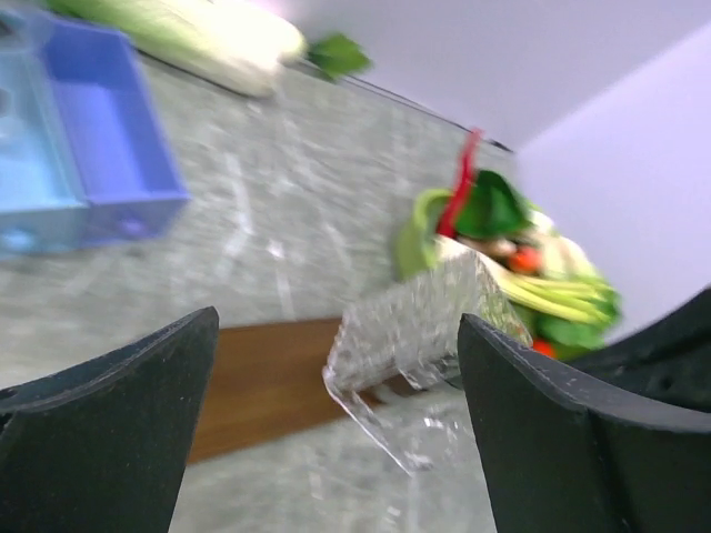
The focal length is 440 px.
In the real scene, the spot at pixel (363, 198) and the spot at pixel (159, 167) are separated by 28.6 centimetres, point to point.
From the camera's viewpoint, the farther of the spot at pixel (340, 131) and the spot at pixel (159, 167) is the spot at pixel (340, 131).
Comparing the spot at pixel (368, 506) with the spot at pixel (667, 86), the object at greater depth is the spot at pixel (667, 86).
In the depth comparison of the spot at pixel (363, 198) and the spot at pixel (20, 74), the closer one is the spot at pixel (20, 74).
In this image, the depth of the spot at pixel (99, 376) is roughly 8.7 centimetres.
The direct distance between the spot at pixel (20, 74) and the spot at pixel (368, 506) works out to 46.5 centimetres.
